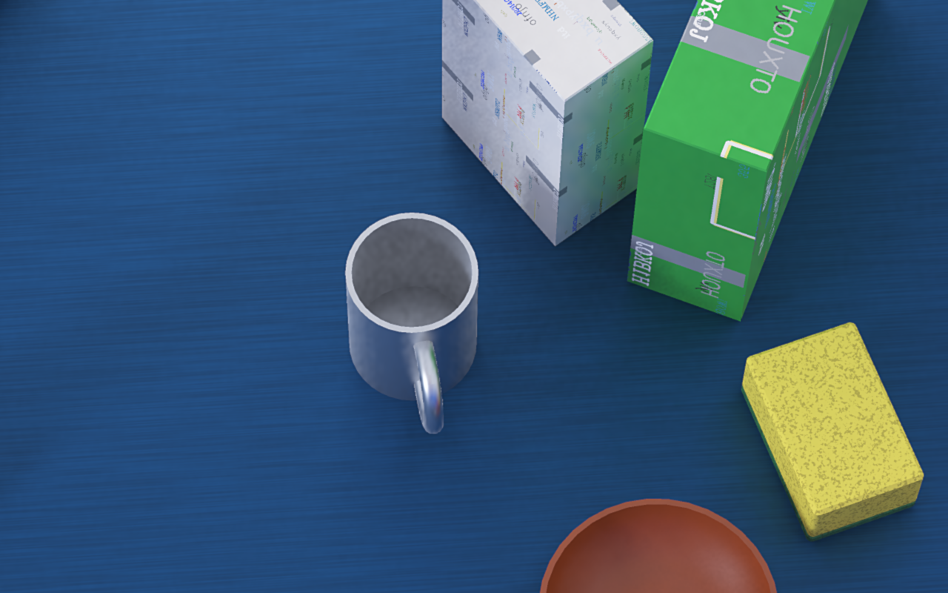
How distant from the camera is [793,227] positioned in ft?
6.454

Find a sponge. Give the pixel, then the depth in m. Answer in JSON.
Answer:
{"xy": [831, 431], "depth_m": 1.874}

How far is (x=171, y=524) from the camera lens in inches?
74.49

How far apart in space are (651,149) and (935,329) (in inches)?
8.79

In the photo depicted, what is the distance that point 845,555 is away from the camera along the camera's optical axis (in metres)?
1.888

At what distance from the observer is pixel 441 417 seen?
186.0 centimetres

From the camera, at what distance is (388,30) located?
79.36 inches

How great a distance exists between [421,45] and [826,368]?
299 millimetres

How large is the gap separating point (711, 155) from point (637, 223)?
106 mm

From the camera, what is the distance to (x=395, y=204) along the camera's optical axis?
197.1cm

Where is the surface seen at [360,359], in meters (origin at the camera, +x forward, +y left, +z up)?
(1.909, 0.059, -0.033)

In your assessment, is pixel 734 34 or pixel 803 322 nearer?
pixel 734 34

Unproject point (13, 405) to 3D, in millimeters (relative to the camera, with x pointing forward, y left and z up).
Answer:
(1920, 240, -57)

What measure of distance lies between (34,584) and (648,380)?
336 mm

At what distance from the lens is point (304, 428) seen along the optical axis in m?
1.915

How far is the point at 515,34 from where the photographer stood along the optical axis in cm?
182.8

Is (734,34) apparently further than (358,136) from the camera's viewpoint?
No
